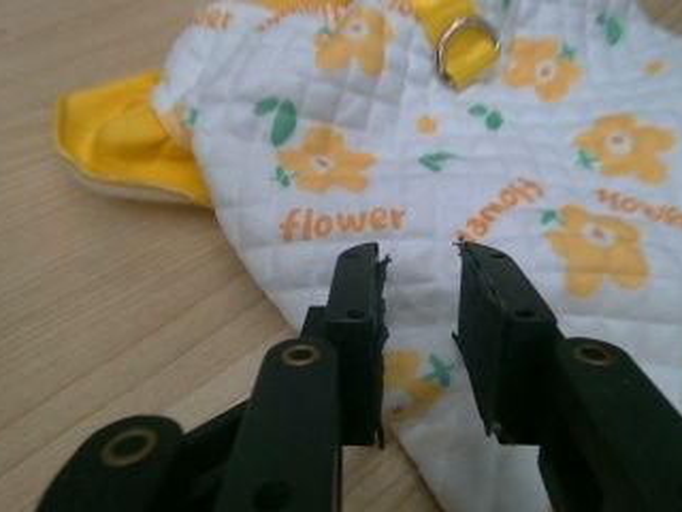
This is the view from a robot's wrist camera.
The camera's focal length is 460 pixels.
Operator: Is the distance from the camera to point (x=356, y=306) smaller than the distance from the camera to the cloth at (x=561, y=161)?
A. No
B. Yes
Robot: B
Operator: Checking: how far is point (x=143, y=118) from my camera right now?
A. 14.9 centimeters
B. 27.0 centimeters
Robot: A
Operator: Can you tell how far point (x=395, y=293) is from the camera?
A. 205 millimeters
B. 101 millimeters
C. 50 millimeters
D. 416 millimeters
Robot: B
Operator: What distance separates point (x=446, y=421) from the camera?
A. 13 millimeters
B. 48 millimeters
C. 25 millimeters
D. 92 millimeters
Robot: D
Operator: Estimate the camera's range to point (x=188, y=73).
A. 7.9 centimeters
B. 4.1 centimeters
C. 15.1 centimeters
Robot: C
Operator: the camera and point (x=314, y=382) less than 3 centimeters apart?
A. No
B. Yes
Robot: A
